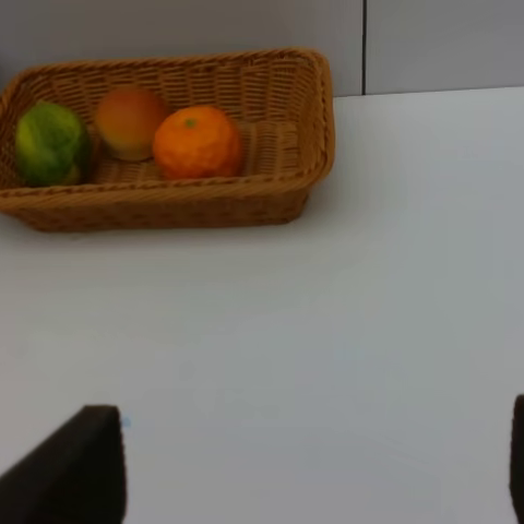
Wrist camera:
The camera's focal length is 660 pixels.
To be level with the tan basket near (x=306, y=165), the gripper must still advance 432 millimetres.
